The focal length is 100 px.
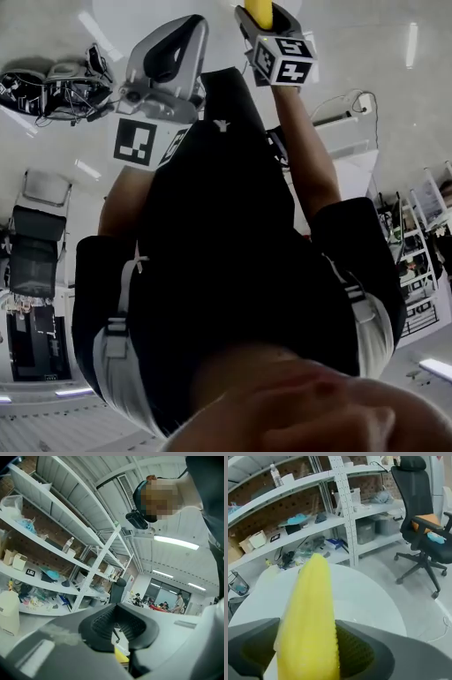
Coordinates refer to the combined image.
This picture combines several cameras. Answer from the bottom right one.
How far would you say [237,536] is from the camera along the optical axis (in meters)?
0.71

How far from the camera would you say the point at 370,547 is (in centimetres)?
123.7

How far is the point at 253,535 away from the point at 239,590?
736mm

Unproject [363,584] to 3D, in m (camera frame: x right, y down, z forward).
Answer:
(0.063, 0.042, 0.276)

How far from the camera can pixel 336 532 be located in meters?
1.55

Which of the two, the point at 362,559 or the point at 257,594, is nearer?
the point at 257,594

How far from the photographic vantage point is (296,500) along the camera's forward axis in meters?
1.13

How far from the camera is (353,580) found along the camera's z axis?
28.9cm

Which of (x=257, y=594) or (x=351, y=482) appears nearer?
(x=257, y=594)

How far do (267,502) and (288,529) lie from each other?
0.59 m

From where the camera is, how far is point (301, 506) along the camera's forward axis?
1204 mm

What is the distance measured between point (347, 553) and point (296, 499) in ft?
3.21

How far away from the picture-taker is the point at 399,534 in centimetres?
135.3

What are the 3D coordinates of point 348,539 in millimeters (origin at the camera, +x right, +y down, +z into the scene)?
(96, -296, 1060)

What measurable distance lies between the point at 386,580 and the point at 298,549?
45.26 inches

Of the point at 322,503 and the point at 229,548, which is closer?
the point at 229,548

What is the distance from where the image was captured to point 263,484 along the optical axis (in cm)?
81.7
